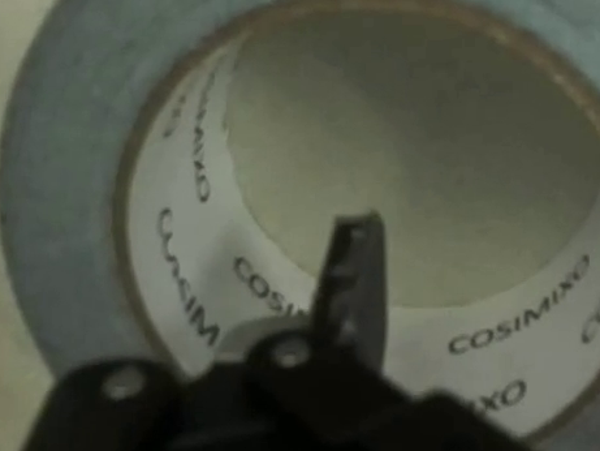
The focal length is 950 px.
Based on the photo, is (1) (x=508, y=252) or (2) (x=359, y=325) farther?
(1) (x=508, y=252)

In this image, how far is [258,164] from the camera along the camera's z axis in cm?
20.3

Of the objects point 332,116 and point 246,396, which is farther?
point 332,116

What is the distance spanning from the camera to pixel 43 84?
0.480 feet

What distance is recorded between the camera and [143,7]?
0.452 ft

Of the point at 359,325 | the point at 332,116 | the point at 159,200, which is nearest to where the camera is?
the point at 359,325

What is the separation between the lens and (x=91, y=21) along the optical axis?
14.1 centimetres

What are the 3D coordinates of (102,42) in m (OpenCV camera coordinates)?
(-0.028, -0.027, 0.142)

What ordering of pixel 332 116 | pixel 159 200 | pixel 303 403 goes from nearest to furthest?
pixel 303 403, pixel 159 200, pixel 332 116

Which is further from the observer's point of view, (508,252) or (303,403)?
(508,252)

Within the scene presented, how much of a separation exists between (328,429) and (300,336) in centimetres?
2.1

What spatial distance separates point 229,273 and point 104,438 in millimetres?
87

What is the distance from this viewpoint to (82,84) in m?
0.145

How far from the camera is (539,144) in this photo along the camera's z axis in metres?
0.188

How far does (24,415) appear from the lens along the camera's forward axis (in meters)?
0.218

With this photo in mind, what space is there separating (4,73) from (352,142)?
72 mm

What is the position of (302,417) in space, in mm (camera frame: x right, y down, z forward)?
(1, 21, 107)

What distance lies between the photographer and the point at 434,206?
19.9 centimetres

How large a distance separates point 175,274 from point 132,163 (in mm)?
31

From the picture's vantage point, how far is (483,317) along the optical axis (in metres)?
0.197

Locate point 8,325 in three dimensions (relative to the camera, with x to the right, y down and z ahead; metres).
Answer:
(-0.060, 0.020, 0.218)
